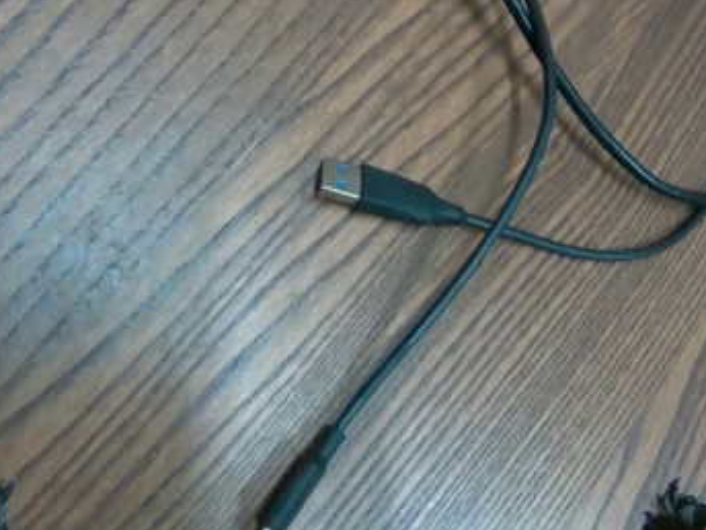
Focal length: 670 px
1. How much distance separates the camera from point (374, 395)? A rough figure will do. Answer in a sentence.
The distance from the camera to point (374, 395) is 208 mm.
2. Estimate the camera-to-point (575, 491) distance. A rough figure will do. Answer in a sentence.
From where the picture was taken, point (575, 491) is about 227 mm away.
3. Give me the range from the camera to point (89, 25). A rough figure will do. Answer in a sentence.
Point (89, 25) sits 196 mm from the camera.
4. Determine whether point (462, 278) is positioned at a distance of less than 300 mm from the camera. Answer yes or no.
Yes
